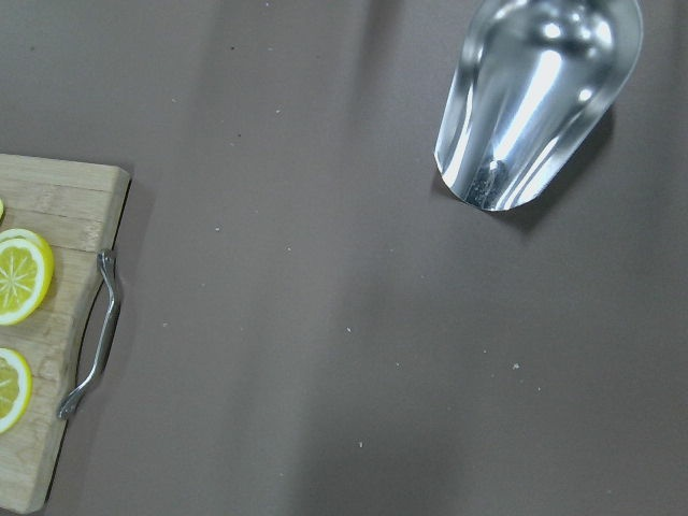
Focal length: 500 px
point (x=119, y=90) further than 70 cm from cam
(A) Yes
(B) No
=> B
depth from camera for point (x=124, y=181)
(A) 74.2 cm
(B) 150.0 cm
(C) 36.7 cm
=> C
For this image, is point (x=169, y=303) less than 16 cm away from the camera?
(A) Yes
(B) No
=> B
Roughly how much farther back than point (x=634, y=212) is point (x=223, y=95)?
(A) 7.3 cm
(B) 12.5 cm
=> A
In terms of distance from the camera, does point (x=226, y=43) exceed point (x=492, y=299)?
(A) Yes
(B) No
=> A
